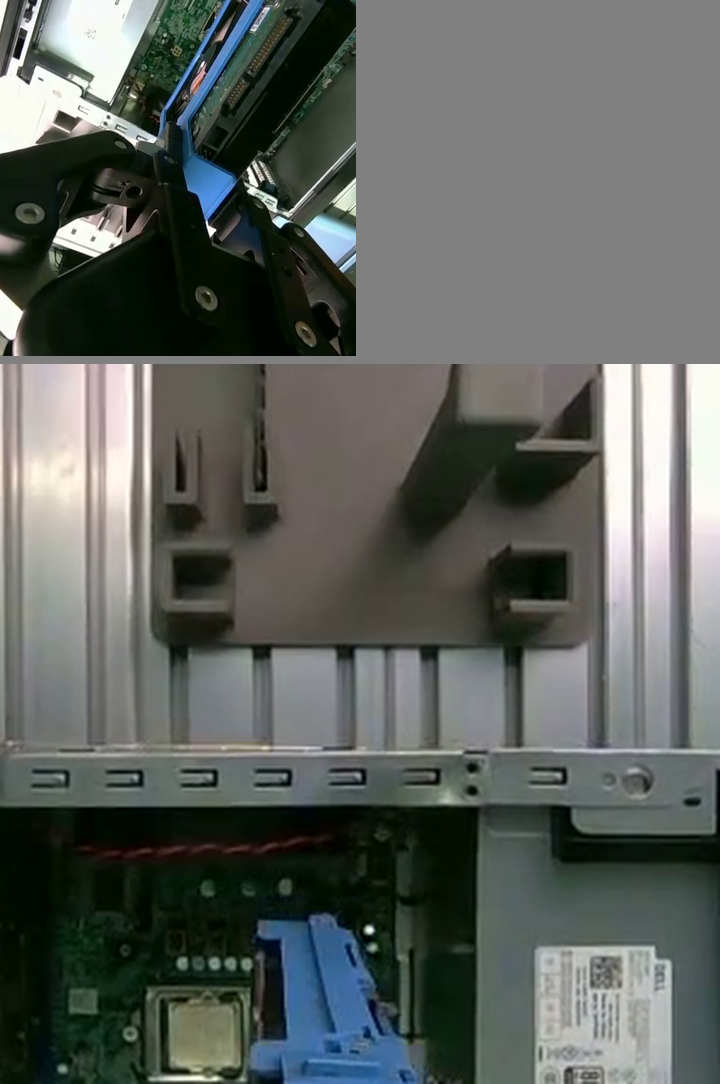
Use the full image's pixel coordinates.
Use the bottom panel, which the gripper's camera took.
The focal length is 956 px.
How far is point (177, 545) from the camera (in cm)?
40.8
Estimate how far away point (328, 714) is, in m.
0.451
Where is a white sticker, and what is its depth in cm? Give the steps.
Position in the image: (596, 1036)
Opposite edges: (535, 1069), (670, 1069)
Apparent span = 670 - 535 = 135 px
Physical span: about 4.2 cm
Depth = focal length * physical span / apparent span = 956 * 4.2 / 135 = 29.7 cm
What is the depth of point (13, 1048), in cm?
38.8
